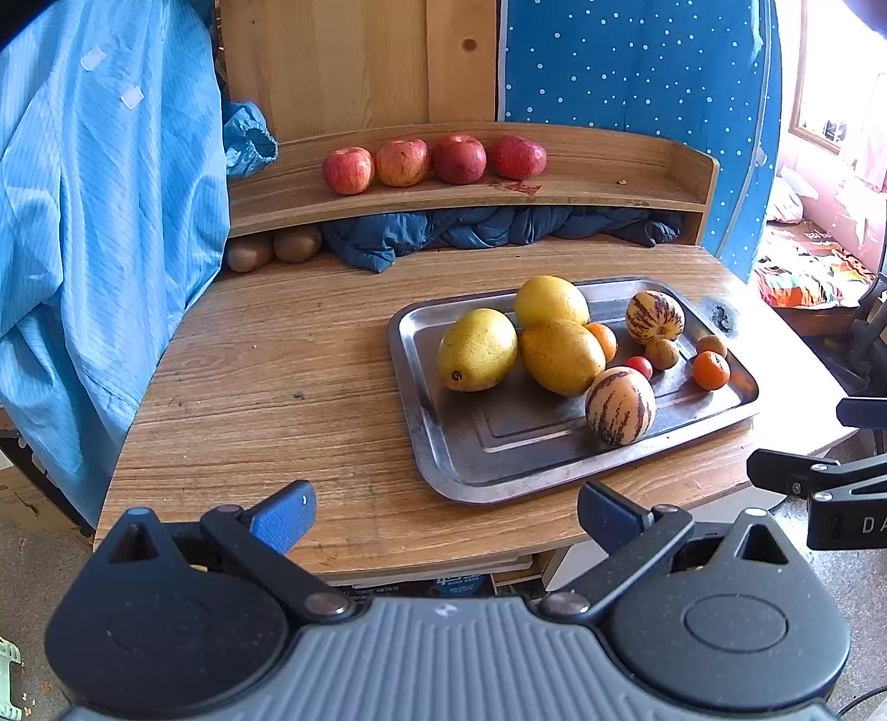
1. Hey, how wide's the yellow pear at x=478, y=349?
2.2 inches
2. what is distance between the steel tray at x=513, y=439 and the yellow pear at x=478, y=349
2.5 inches
